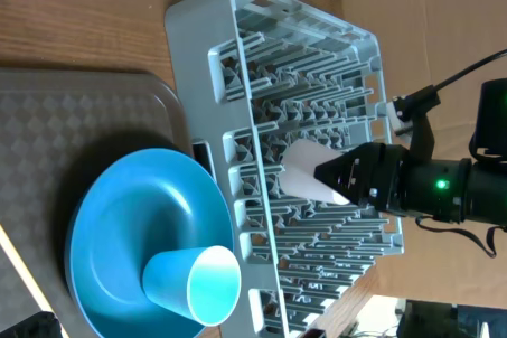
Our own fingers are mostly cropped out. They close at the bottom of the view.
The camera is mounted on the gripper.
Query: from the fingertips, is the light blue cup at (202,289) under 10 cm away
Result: nope
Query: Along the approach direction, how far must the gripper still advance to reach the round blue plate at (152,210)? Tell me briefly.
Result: The round blue plate at (152,210): 28.6 cm.
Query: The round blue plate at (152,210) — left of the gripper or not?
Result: yep
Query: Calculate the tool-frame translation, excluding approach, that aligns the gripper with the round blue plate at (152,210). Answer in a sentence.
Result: Move 8.4 cm to the left and 11.4 cm down.
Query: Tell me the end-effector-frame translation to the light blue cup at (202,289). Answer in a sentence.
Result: Using the gripper's own axes, the move from the fingertips to the light blue cup at (202,289) is 2.8 cm to the left, 17.6 cm down and 23.0 cm forward.
